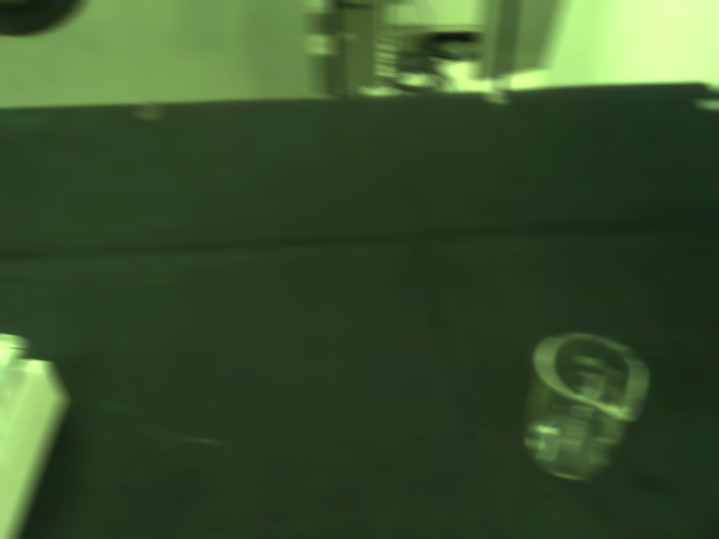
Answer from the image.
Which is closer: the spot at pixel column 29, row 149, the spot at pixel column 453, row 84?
The spot at pixel column 29, row 149, I think.
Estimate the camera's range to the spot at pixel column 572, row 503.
The depth is 52.6 centimeters.
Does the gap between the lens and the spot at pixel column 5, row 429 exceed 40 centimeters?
yes
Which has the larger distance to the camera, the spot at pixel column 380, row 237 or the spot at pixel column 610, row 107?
The spot at pixel column 610, row 107 is deeper.
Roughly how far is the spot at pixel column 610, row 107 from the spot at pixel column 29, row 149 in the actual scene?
Somewhere around 80.0 centimeters.
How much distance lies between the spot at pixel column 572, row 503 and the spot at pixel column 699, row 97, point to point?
About 74.2 centimeters, straight-line.
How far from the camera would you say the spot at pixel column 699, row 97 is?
Its depth is about 102.4 centimeters.
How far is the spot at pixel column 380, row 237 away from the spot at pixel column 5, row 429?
Estimated: 41.4 centimeters.
